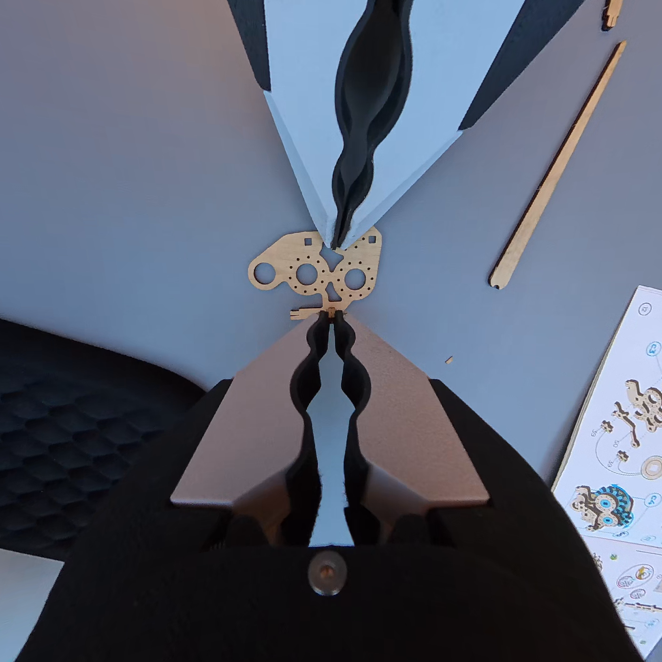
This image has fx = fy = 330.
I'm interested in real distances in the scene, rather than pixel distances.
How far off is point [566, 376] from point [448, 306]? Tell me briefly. I'd say 8 cm.
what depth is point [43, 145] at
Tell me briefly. I'd estimate 14 cm.
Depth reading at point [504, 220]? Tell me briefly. 16 cm from the camera.
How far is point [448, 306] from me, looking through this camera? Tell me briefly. 17 cm.
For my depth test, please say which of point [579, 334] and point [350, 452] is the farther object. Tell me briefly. Point [579, 334] lies farther out.
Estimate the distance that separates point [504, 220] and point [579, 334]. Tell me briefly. ~7 cm
